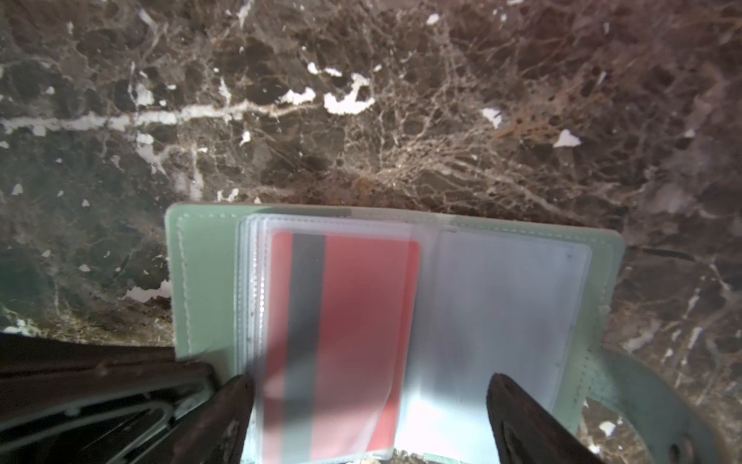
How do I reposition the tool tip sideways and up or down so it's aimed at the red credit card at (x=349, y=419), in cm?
left 0.6 cm, down 1.6 cm
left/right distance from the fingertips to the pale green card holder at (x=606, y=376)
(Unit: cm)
right 9.3 cm
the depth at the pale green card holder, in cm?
10.0 cm
